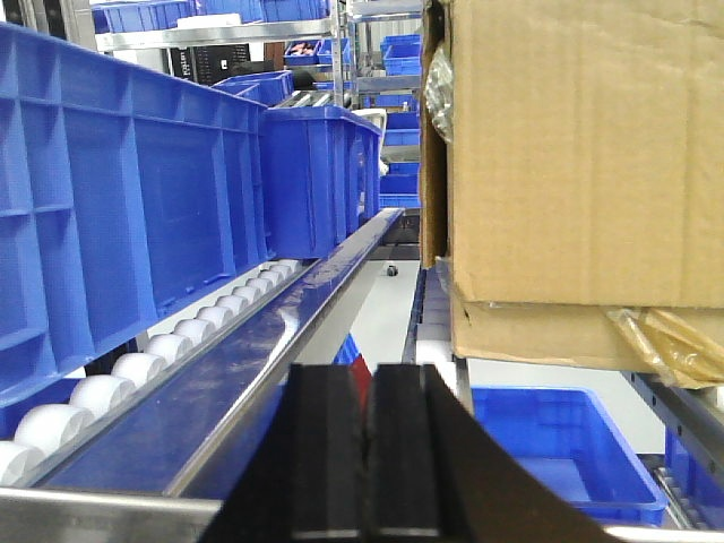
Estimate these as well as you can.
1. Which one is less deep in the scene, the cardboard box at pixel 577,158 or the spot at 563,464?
Closer: the cardboard box at pixel 577,158
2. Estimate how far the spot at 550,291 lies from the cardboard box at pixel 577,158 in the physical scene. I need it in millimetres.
~68 millimetres
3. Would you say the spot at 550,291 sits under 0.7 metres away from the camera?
yes
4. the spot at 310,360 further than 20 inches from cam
no
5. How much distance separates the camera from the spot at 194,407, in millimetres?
That's 222 millimetres.
